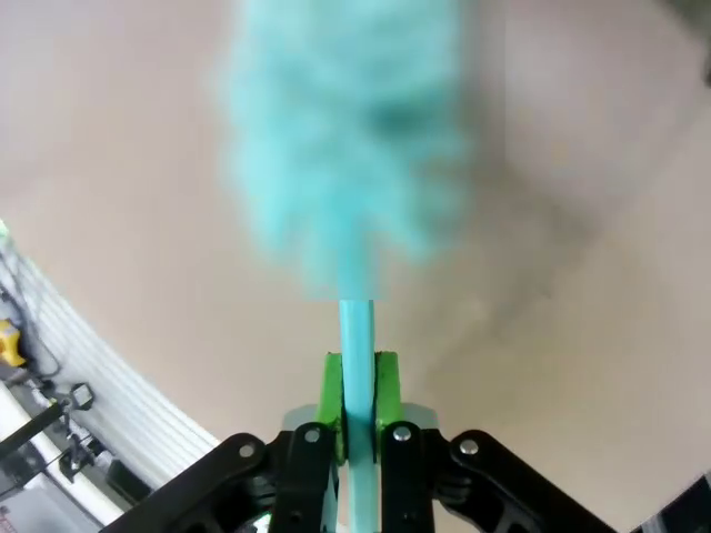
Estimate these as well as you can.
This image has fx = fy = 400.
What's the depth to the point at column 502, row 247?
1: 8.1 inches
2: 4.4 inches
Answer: 1
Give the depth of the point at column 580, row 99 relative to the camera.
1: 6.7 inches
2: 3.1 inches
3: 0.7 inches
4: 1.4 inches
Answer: 1
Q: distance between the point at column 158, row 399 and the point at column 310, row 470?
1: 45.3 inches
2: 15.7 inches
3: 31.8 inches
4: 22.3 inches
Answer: 4
